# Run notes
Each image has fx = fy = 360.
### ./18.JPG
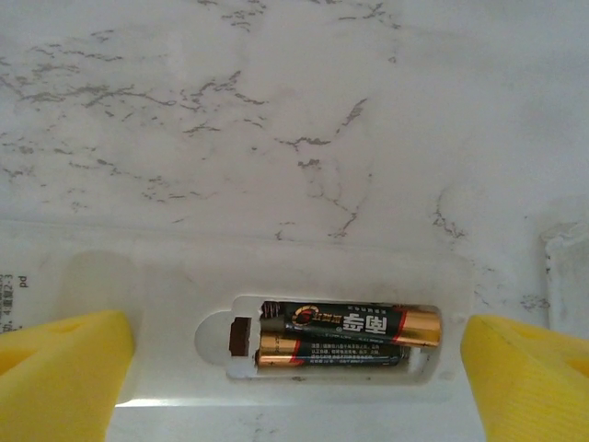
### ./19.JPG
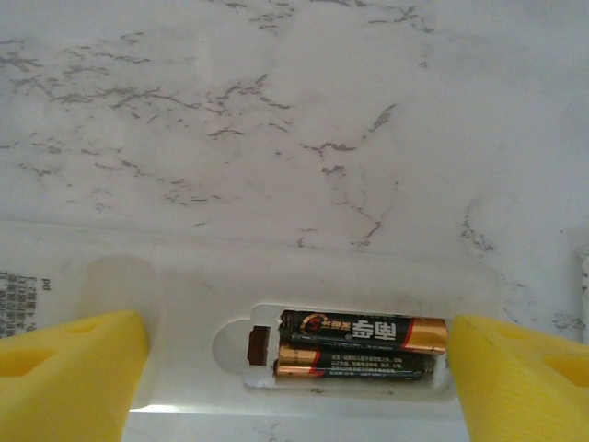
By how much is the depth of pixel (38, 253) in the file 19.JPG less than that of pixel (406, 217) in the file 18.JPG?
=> 0.024 m
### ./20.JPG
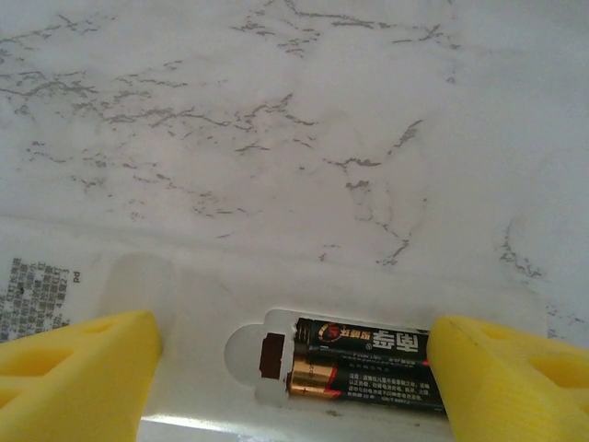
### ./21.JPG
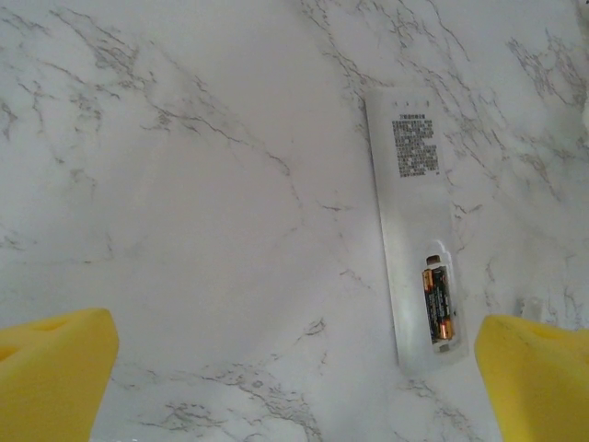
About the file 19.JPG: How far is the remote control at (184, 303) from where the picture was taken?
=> about 0.091 m
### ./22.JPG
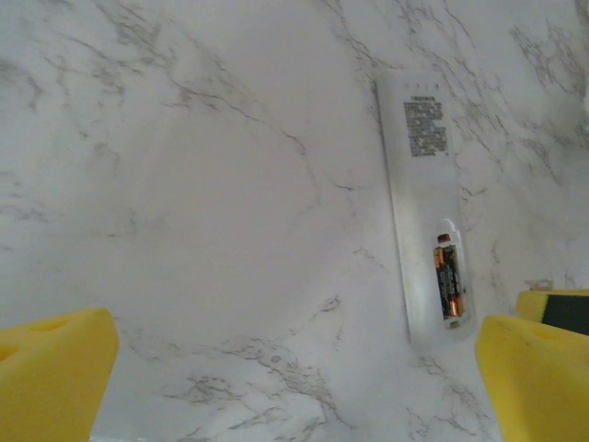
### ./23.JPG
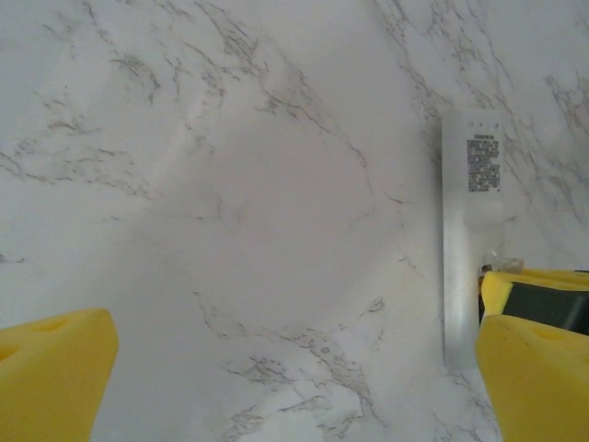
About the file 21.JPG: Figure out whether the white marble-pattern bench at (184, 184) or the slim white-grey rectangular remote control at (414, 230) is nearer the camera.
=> the white marble-pattern bench
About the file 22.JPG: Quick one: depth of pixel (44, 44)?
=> about 0.156 m
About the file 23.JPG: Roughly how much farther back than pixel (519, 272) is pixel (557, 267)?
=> about 0.088 m
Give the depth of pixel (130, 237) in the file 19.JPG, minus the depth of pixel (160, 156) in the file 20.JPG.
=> -0.020 m
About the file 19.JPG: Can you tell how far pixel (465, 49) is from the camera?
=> about 0.109 m
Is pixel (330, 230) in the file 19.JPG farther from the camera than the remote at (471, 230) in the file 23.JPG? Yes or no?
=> no
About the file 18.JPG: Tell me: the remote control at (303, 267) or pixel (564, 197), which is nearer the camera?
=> the remote control at (303, 267)
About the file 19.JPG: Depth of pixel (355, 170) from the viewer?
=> about 0.111 m
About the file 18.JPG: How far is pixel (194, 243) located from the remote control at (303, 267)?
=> about 0.030 m
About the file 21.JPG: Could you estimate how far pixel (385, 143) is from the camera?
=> about 0.216 m
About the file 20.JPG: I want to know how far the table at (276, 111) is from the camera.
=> about 0.109 m
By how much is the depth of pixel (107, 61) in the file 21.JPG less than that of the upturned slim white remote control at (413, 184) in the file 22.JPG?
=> 0.052 m
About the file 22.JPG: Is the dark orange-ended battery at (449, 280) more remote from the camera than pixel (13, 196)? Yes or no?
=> yes
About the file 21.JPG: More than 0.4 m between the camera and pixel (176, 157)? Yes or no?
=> no
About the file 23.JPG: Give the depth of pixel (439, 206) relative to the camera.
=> about 0.260 m
